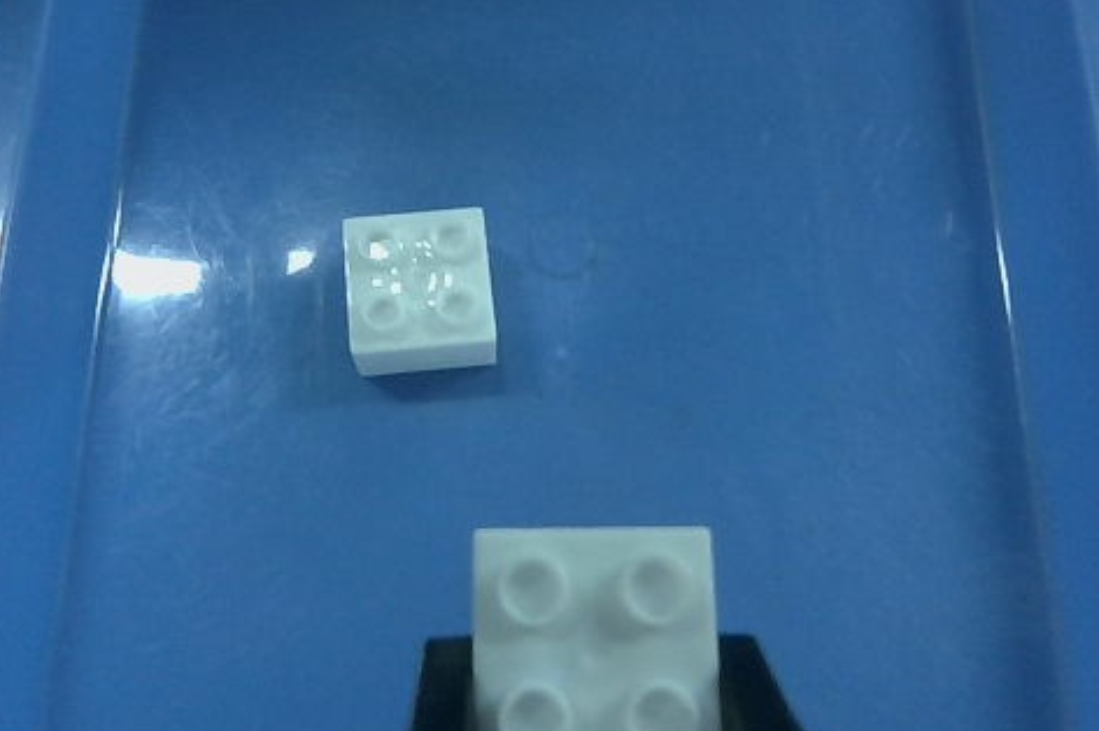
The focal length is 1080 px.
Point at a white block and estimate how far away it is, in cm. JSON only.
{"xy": [594, 618], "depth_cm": 14.0}
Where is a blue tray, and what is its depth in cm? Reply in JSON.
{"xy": [762, 45], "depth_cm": 28.1}
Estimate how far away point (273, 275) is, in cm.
25.7
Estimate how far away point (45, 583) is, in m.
0.231
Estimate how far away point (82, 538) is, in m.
0.236
